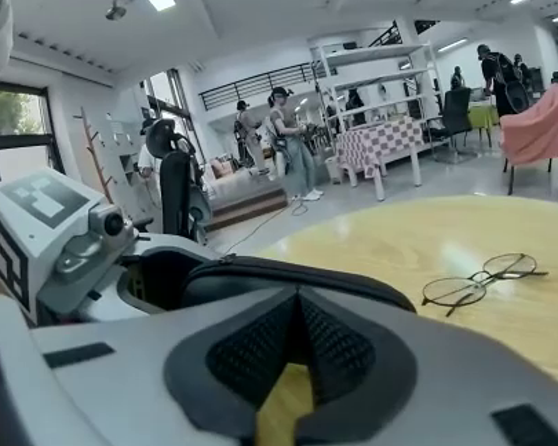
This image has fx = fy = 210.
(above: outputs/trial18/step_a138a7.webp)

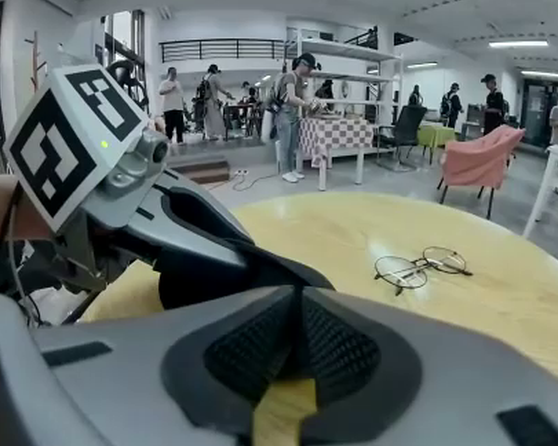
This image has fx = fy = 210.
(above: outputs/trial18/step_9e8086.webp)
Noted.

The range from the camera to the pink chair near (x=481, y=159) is 124 cm.
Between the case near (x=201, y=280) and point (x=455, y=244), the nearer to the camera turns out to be the case near (x=201, y=280).
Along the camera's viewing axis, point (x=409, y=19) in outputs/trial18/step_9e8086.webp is 242 cm out.
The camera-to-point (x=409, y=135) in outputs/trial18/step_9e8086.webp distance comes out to 246 cm.
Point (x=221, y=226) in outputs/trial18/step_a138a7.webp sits 293 cm from the camera.
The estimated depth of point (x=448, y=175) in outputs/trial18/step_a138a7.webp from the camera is 192 cm.
